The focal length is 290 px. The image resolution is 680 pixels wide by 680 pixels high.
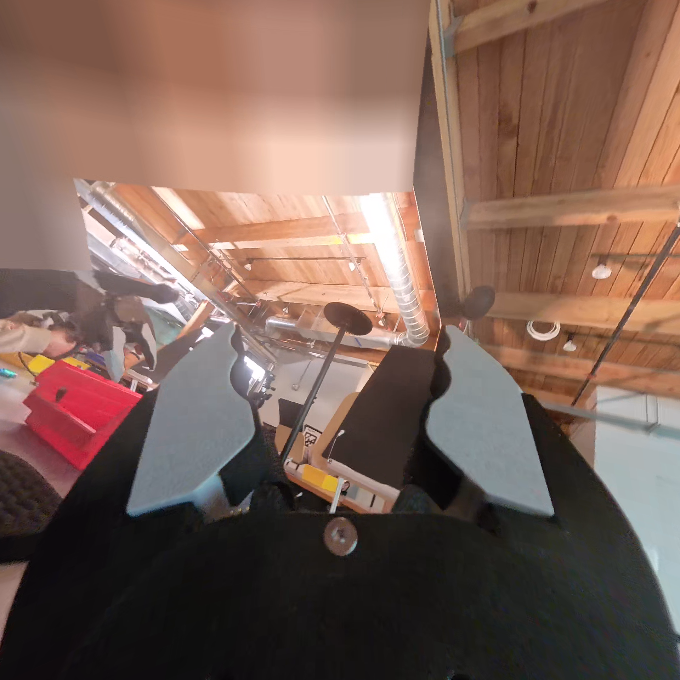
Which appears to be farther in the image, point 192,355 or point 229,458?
point 192,355

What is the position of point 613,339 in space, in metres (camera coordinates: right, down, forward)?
(2.609, -0.002, 2.717)

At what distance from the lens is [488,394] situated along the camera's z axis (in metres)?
0.086

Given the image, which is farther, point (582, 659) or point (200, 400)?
point (200, 400)

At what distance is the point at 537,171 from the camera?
223.7 centimetres

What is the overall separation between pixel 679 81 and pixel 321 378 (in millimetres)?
2689

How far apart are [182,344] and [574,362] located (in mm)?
4631

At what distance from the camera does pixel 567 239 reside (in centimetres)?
258.7

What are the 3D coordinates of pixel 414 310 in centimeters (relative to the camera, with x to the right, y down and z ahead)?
(81.3, -32.6, 311.1)

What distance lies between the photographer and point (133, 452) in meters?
0.068

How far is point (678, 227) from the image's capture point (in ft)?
5.889

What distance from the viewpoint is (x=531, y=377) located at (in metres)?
4.692

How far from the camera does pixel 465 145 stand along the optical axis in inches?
90.24

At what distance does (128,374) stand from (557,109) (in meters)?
2.973

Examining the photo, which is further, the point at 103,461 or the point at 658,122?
the point at 658,122

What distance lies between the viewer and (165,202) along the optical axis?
4601mm

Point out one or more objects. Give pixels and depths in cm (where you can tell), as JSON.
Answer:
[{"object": "pole", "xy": [322, 374], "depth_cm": 202.3}, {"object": "stand", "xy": [312, 392], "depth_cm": 196.8}, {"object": "red bin", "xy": [73, 404]}]

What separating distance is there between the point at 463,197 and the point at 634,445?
12.752ft
